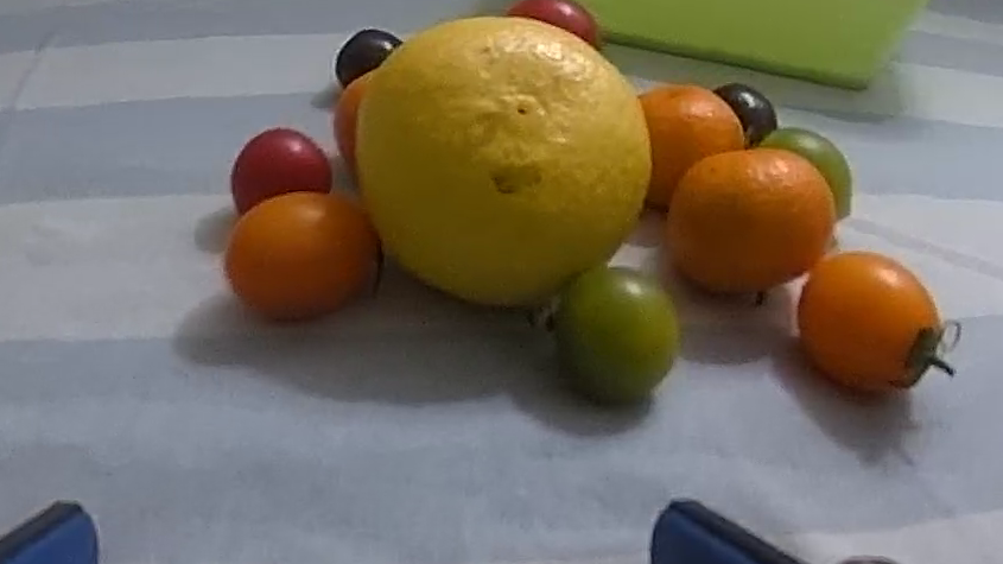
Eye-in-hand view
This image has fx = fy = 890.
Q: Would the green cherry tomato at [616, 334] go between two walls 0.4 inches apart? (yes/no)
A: No.
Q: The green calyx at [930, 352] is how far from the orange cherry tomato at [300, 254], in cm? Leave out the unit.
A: 13.7
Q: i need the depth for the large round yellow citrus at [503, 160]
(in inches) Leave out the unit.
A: 6.7
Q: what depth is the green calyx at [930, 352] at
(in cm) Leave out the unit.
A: 16.2
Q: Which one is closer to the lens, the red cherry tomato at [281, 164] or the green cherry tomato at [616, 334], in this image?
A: green cherry tomato
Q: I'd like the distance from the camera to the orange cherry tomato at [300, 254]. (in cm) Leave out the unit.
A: 18.6
